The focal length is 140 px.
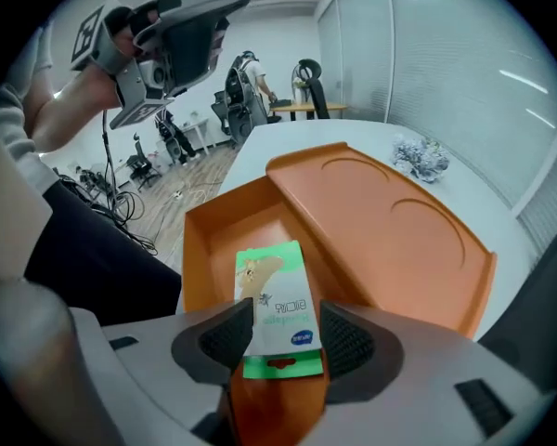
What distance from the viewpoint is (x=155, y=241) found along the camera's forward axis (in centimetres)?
141.3

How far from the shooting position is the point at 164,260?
3.968ft

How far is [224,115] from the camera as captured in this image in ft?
8.674

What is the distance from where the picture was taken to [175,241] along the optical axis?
53.43 inches

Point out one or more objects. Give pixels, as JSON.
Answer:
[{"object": "lid", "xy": [390, 224]}]
